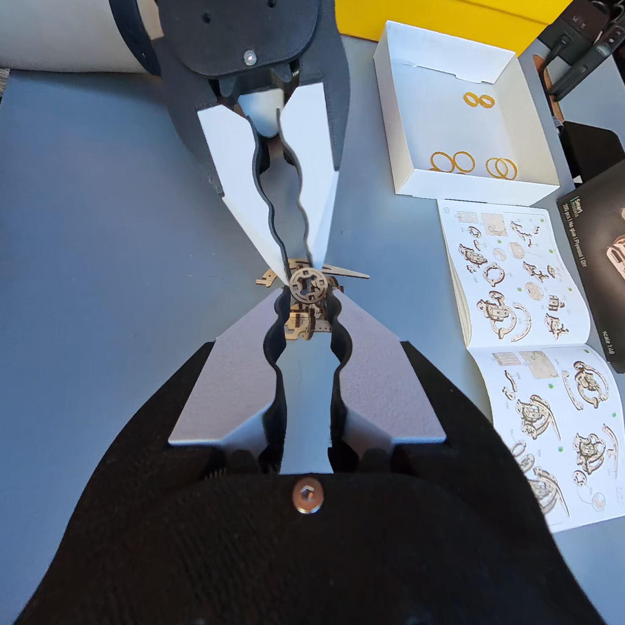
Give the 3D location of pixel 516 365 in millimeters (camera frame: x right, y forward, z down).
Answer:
(180, 232, 46)

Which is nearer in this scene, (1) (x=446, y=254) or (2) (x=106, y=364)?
(2) (x=106, y=364)

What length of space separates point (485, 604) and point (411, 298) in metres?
0.22

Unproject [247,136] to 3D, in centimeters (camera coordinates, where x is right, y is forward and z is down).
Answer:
(-3.4, 13.8, -9.2)

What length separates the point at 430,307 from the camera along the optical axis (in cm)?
24.0

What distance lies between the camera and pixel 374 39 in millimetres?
309

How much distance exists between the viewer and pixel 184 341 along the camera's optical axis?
0.620 feet

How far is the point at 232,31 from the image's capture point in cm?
12.1

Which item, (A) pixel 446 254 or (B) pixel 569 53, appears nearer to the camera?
(A) pixel 446 254

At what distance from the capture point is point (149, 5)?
0.17 m

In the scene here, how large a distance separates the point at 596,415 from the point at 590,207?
0.697 feet

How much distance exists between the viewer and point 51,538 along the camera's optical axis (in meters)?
0.15

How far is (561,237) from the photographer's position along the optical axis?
29.8cm

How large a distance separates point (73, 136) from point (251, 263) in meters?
0.17

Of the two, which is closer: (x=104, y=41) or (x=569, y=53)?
(x=104, y=41)

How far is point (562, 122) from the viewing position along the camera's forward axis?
1.164 ft

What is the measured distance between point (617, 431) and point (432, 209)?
0.863 feet

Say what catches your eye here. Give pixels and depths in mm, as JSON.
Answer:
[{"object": "shallow white cardboard tray", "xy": [399, 135], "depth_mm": 250}]
